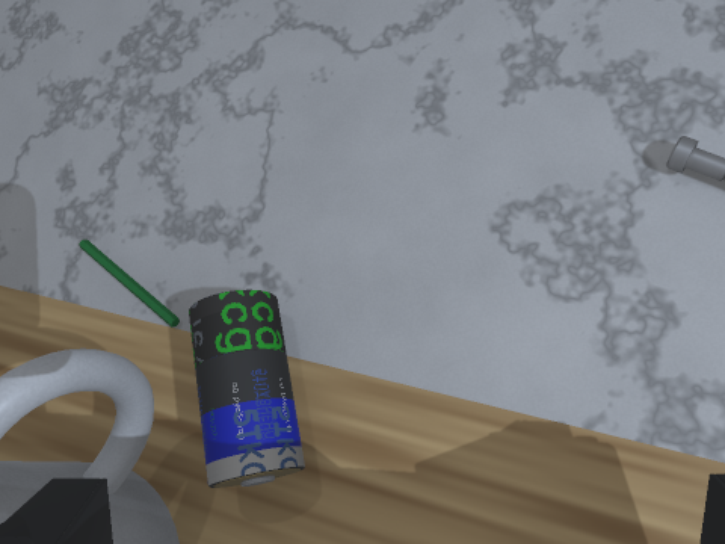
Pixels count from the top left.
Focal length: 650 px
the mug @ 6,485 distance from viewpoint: 0.151 meters
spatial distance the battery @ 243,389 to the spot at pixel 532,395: 0.077 meters
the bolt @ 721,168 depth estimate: 0.167 meters
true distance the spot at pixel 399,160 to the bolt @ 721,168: 0.090 meters
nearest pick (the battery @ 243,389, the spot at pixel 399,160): the battery @ 243,389
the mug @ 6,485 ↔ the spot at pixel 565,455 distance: 0.135 meters
